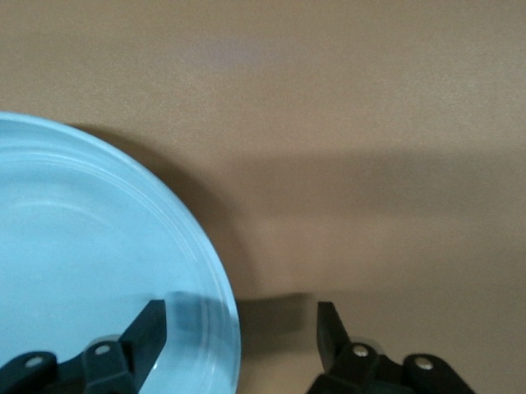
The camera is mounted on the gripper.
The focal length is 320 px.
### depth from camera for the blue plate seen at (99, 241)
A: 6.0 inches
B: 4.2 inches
A

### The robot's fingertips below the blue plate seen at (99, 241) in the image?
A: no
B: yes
B

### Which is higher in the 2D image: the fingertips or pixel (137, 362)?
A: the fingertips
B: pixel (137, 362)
A

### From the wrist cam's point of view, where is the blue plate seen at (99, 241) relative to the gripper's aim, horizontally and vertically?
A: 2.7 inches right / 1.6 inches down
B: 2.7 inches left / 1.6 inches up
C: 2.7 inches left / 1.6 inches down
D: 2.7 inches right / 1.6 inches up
B

